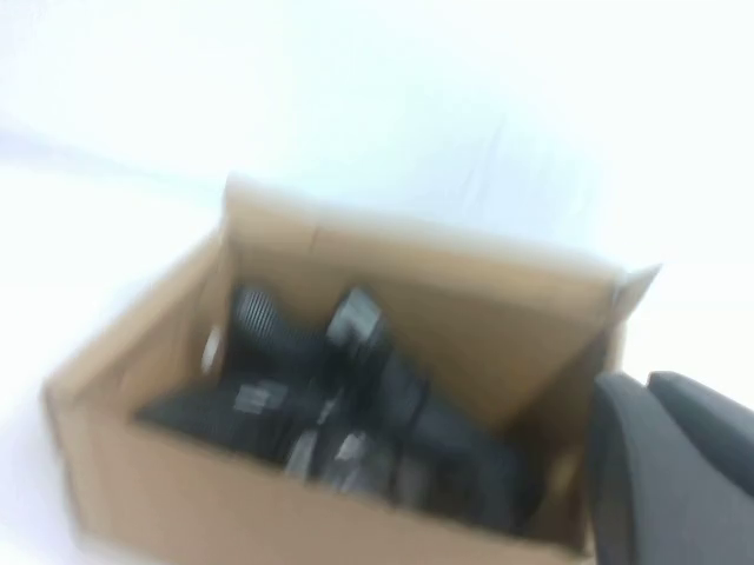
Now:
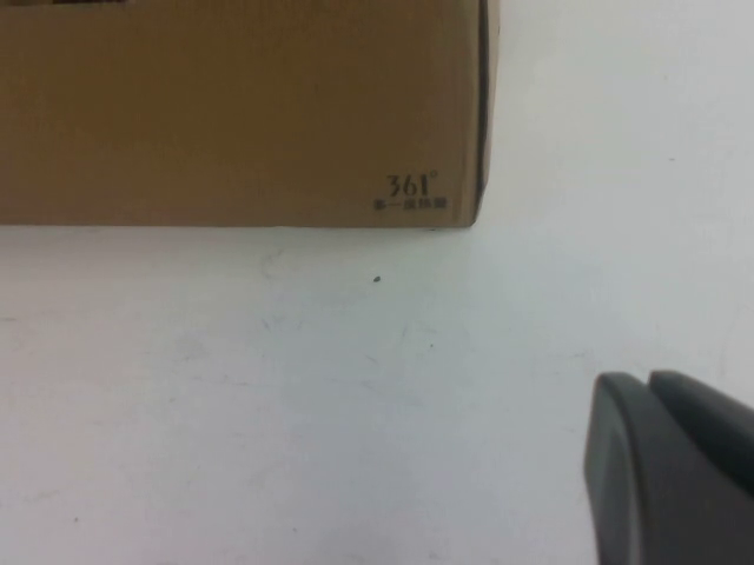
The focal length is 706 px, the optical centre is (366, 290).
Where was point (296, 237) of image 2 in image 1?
out of view
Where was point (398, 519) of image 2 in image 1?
out of view
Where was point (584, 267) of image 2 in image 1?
out of view
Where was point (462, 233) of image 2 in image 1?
out of view
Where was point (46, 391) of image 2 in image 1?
out of view
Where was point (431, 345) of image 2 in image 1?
out of view
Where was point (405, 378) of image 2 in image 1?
out of view
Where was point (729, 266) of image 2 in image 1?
out of view
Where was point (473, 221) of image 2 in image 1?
out of view
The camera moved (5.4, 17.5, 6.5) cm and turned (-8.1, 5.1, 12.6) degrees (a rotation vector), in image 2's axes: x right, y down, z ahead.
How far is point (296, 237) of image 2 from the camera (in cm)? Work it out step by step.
Same point in image 1: out of view, so can't triangulate
Depth ≈ 38.0 cm
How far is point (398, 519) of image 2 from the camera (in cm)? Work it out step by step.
Same point in image 1: out of view, so can't triangulate
Depth ≈ 24.9 cm
